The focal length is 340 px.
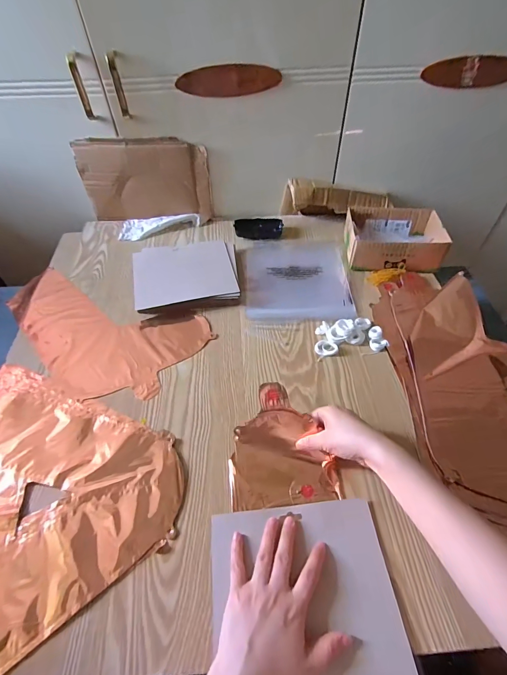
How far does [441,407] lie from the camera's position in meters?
0.501

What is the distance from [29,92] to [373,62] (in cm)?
104.2

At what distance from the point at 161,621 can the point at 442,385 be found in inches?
19.00

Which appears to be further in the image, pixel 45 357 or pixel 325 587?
pixel 45 357

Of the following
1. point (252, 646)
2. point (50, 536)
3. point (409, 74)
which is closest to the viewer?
point (252, 646)

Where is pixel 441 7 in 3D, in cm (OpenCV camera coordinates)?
(51.3, -90.2, 91.6)

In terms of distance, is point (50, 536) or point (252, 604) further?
point (50, 536)

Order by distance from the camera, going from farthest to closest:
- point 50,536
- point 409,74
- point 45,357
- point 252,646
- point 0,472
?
point 409,74 → point 45,357 → point 0,472 → point 50,536 → point 252,646

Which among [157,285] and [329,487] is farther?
[157,285]

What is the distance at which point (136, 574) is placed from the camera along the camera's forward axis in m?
0.380

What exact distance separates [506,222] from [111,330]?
1.260m

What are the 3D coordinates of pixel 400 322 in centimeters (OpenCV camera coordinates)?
(26.3, -2.7, 59.8)

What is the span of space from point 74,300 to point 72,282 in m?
0.058

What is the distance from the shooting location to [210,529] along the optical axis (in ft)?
1.335

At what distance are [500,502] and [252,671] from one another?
34.2 cm

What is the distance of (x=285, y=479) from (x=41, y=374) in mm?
427

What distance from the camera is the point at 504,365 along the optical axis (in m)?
0.543

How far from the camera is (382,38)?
104.7 centimetres

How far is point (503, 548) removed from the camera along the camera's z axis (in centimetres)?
29.8

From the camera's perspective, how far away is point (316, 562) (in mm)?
369

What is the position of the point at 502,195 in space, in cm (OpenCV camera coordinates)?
(64.9, -37.1, 87.5)

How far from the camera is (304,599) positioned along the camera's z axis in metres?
0.344

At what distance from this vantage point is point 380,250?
0.657 m
